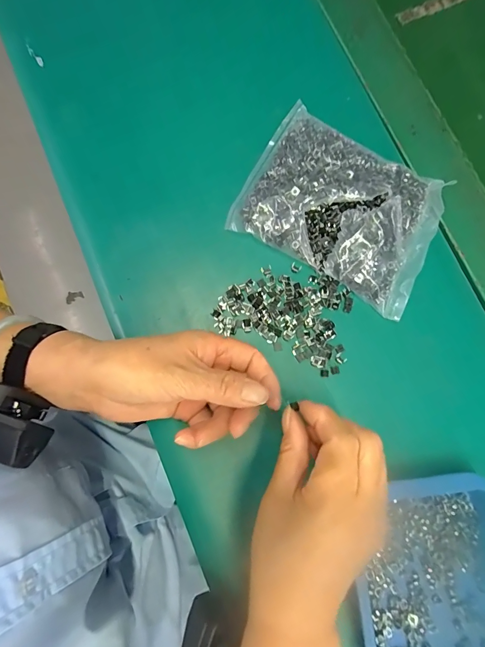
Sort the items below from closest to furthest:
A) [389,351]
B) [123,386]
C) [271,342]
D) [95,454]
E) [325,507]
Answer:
[325,507] → [123,386] → [271,342] → [389,351] → [95,454]

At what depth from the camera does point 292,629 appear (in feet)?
0.620

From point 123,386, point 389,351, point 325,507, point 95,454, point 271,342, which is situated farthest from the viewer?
point 95,454

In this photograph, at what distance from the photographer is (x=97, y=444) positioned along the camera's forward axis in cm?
40.5

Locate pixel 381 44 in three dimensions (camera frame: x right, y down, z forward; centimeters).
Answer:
(13.6, -27.4, 35.3)

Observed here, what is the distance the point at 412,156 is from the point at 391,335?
6.67 inches

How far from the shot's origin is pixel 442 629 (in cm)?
26.3

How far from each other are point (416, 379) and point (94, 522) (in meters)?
0.302

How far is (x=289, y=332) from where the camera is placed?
30.2 centimetres

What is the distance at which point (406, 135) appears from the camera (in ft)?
1.107

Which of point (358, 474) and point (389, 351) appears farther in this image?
point (389, 351)

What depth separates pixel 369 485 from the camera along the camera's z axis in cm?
19.7

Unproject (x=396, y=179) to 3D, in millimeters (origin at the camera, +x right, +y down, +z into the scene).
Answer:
(131, -123, 307)

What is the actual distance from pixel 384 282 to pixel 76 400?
0.254m

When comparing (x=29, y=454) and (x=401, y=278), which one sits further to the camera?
(x=401, y=278)

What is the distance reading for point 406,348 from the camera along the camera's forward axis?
34.4 centimetres

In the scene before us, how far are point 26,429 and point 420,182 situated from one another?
355mm

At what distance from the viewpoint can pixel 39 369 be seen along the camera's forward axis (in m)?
0.239

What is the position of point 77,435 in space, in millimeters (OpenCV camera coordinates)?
(-182, 123, 395)

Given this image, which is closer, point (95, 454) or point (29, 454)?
point (29, 454)

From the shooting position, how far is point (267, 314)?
0.302 meters

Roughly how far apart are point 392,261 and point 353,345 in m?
0.084

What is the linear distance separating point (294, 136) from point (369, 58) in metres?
0.119
